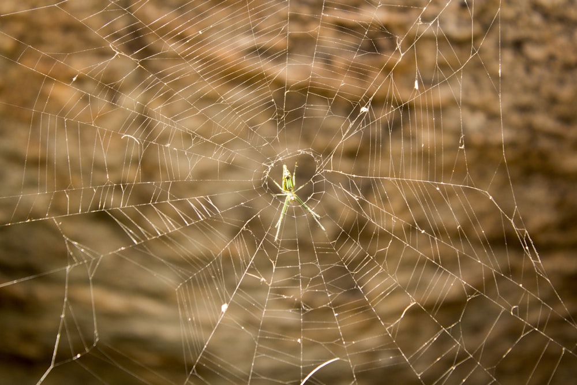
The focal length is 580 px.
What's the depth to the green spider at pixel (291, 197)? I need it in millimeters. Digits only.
140
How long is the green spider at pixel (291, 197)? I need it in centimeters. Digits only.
1.8
